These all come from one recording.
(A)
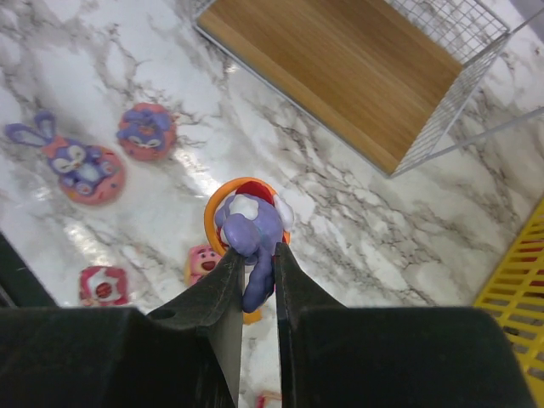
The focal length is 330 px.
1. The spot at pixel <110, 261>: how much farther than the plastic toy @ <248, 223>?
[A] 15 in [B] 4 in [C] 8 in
[C]
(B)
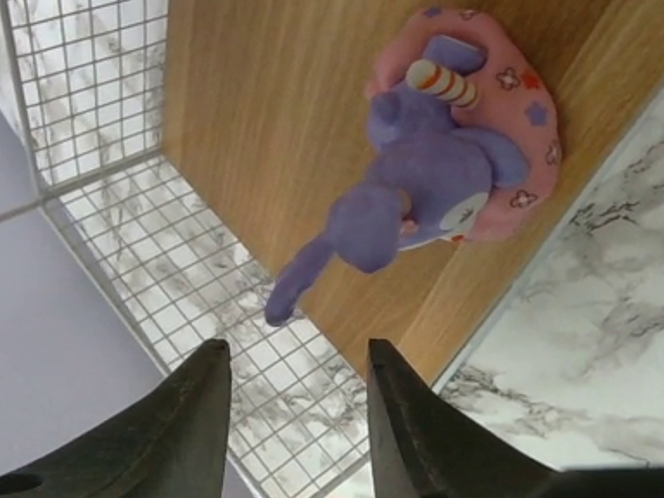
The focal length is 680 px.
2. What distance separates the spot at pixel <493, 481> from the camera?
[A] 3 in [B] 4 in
[A]
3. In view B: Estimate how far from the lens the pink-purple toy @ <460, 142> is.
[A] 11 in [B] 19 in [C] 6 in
[C]
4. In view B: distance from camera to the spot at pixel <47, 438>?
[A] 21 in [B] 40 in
[A]
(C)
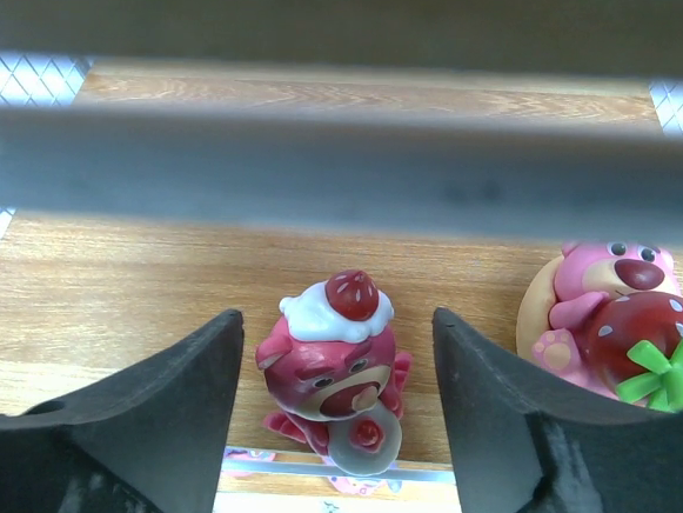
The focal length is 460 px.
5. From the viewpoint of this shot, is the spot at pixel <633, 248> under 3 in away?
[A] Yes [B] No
[B]
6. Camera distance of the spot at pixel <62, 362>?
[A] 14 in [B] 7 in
[B]
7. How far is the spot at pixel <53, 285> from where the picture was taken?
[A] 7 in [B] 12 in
[A]
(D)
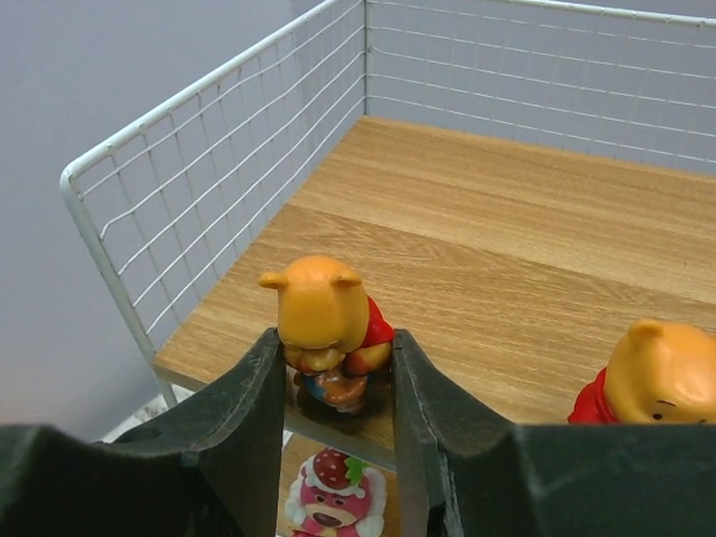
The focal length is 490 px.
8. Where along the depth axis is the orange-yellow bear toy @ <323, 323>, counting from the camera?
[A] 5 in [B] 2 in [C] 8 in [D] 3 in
[A]
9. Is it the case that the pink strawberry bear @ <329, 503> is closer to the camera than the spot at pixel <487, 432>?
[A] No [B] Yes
[A]
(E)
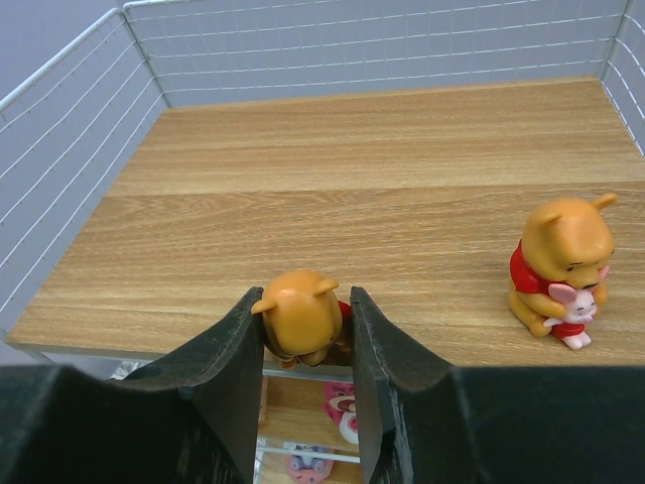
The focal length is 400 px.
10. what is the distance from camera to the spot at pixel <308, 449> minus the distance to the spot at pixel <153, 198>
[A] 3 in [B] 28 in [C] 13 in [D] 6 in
[A]
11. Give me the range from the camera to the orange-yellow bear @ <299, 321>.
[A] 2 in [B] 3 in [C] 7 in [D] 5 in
[D]
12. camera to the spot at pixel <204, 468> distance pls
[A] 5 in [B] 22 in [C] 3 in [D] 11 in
[C]
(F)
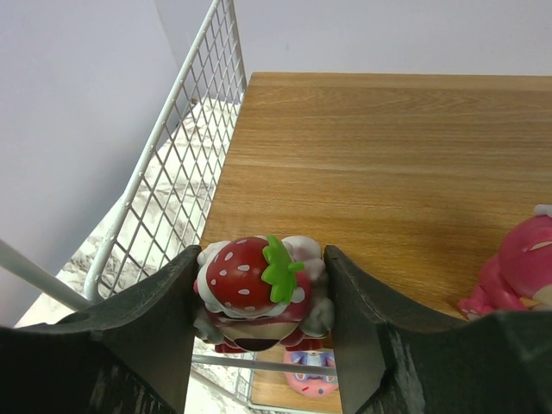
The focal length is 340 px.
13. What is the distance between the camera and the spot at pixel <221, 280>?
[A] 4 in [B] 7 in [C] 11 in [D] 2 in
[A]
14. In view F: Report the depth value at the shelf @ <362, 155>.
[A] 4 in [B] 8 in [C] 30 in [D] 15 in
[B]
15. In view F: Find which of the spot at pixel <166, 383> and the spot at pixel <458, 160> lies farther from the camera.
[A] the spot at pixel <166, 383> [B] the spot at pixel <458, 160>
[B]
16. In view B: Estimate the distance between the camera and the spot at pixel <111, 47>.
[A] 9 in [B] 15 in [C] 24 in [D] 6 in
[B]
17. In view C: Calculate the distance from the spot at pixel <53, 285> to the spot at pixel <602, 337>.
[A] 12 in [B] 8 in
[B]
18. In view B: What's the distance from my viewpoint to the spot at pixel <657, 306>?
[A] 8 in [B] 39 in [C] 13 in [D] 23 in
[A]
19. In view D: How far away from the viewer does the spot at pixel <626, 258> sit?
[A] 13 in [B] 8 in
[B]
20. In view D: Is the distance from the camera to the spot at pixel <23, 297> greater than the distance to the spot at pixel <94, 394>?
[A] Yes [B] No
[B]
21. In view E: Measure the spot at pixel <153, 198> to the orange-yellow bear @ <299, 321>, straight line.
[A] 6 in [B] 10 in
[A]
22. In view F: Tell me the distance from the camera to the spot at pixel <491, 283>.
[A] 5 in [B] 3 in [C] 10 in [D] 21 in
[A]
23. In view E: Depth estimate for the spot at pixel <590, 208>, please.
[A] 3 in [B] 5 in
[B]
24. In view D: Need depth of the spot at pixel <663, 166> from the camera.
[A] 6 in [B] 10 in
[B]
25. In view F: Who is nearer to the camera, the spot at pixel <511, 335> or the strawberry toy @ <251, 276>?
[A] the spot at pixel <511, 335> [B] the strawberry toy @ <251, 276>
[A]
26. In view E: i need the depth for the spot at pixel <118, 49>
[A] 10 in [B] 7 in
[A]
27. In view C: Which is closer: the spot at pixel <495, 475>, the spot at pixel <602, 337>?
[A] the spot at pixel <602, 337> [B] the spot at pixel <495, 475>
[B]
